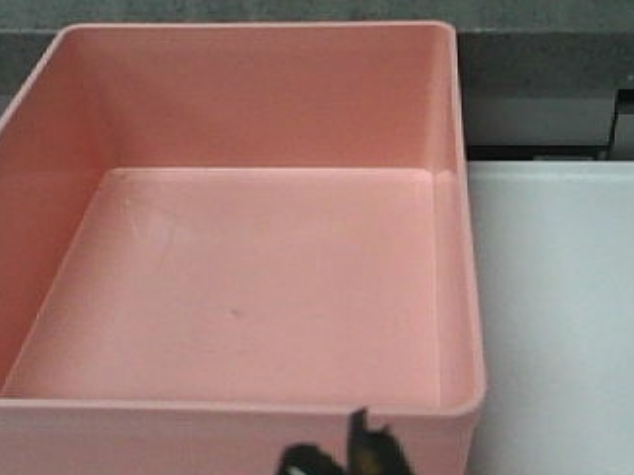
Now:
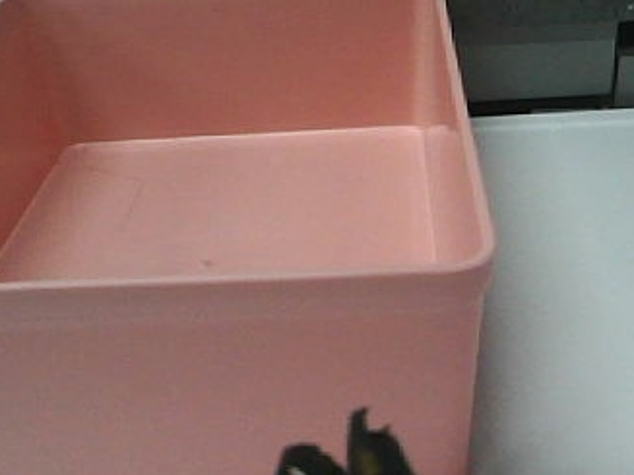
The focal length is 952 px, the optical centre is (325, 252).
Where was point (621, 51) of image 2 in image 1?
[620, 109]
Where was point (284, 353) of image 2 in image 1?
hidden
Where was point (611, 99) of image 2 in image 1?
[608, 151]
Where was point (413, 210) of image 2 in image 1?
[420, 264]
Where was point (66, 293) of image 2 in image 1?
[132, 412]
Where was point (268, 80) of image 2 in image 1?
[293, 124]
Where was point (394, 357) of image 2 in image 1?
hidden
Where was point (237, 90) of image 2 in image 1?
[264, 131]
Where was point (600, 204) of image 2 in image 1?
[586, 269]
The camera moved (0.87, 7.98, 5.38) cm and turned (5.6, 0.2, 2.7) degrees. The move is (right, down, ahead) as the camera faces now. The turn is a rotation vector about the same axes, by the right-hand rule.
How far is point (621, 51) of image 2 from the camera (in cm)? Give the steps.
In image 1: (620, 109)
Lens distortion: small
Without the rotation = (620, 109) rotated by (-5.6, -0.2, -2.7) degrees = (608, 190)
Parallax in y = 190 − 51 = 139 px
Pixels from centre = 190 − 252 = -62 px
Depth = (focal length × move down − pixels from centre × move ahead) ÷ parallax = (952 × 7.98 − (-62) × 5.38) ÷ 139 = (7596.96 − (-333.56)) ÷ 139 = 7930.52 ÷ 139 = 57.1 cm
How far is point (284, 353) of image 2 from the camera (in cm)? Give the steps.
In image 1: hidden, so can't triangulate
Depth ≈ 28.4 cm
